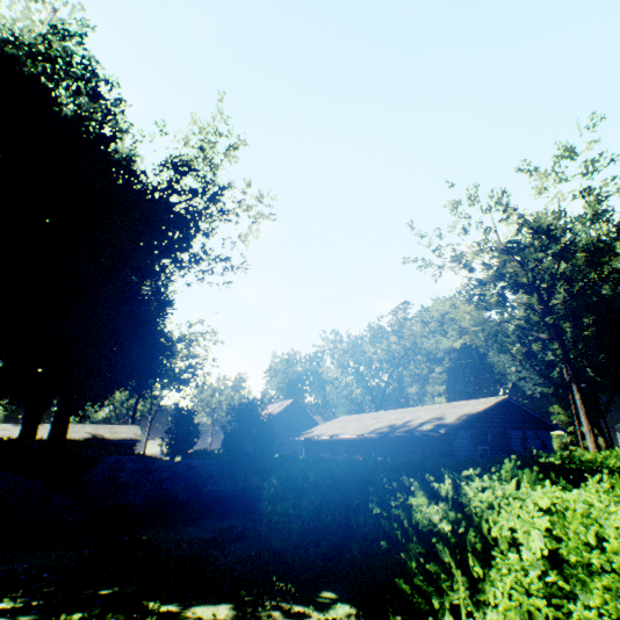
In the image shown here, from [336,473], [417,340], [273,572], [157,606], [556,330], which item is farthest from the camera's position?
[417,340]

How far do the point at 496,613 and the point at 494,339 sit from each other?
62210mm

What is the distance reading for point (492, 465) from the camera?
12.5 meters

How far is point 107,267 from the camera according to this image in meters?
22.4

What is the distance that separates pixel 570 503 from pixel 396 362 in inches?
2007

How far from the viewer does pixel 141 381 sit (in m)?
45.1

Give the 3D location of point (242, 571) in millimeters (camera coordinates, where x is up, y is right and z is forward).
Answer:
(-6284, -1608, 8998)

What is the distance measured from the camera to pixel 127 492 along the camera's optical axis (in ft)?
53.2

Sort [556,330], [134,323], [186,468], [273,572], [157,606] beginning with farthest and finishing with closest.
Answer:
[134,323] > [556,330] > [186,468] > [273,572] > [157,606]

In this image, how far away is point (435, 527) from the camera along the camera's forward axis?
20.9ft

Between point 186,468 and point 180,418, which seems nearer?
point 186,468

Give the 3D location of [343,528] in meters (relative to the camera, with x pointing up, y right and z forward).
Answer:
(-5.24, 0.80, 8.83)

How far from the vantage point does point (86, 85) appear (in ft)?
81.1

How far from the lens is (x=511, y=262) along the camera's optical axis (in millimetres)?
33234

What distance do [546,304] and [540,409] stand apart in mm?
54124

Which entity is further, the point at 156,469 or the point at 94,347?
the point at 94,347

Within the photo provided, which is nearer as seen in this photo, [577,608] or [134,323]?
[577,608]

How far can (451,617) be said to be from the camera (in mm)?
5714

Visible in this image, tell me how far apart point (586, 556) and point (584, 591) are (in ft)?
1.46

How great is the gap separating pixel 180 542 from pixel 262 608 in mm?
6401

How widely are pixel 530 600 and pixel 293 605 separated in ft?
14.0

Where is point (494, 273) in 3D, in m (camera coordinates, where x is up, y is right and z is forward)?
(3.00, 15.33, 30.06)

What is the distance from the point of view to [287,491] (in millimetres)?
8663
